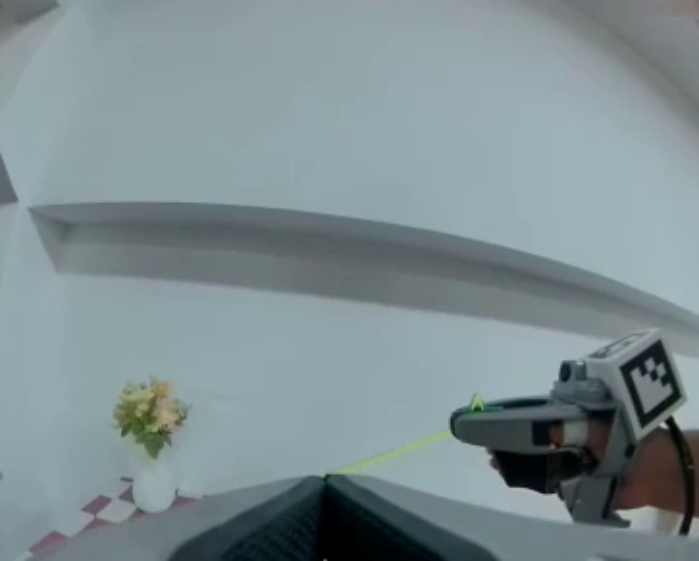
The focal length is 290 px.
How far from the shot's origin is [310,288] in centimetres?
74.7

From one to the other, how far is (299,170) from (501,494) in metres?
1.062

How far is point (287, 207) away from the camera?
2.012 ft

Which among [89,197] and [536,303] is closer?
[89,197]

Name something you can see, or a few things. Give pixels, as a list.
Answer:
- stick (384, 457)

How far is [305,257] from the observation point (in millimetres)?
762

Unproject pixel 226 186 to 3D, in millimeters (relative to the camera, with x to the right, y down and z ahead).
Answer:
(-263, -214, 607)

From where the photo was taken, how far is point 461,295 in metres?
0.800

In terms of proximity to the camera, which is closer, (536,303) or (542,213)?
(542,213)

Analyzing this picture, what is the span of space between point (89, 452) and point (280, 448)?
593 mm

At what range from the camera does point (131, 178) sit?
58.6 centimetres

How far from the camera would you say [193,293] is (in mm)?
704

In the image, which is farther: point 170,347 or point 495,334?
point 495,334

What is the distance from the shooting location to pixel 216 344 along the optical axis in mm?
685

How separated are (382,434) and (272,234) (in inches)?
23.89

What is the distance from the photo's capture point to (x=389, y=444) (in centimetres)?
68.8

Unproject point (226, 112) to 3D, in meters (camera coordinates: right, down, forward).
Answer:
(-0.287, -0.418, 0.647)

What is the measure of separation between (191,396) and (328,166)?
654 mm
